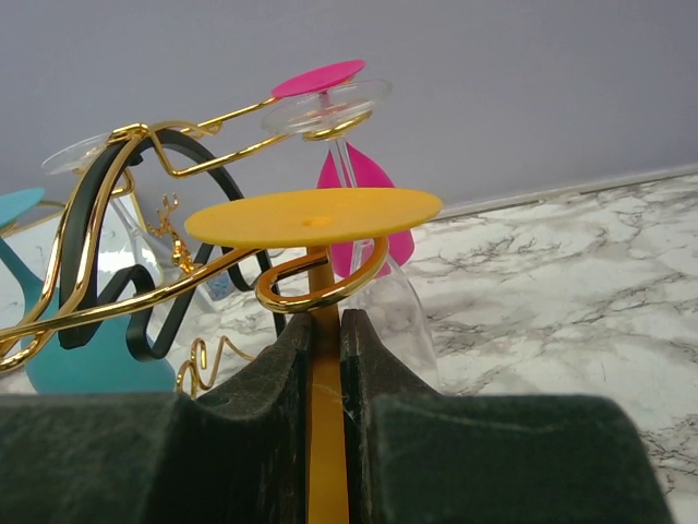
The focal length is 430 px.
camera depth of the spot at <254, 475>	0.06 m
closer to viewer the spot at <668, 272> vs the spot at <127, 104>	The spot at <668, 272>
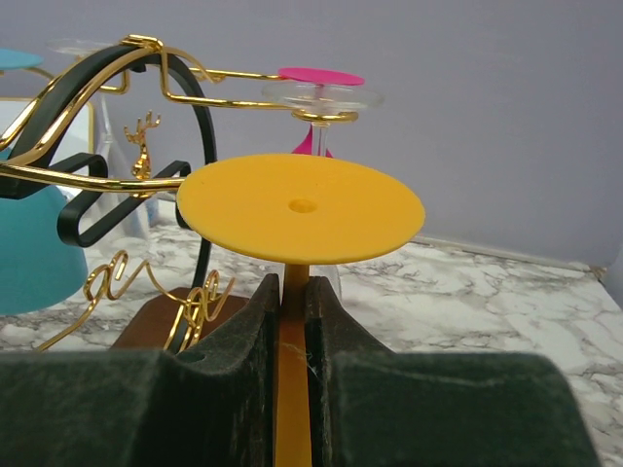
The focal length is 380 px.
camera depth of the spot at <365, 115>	0.59 m
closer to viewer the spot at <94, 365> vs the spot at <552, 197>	The spot at <94, 365>
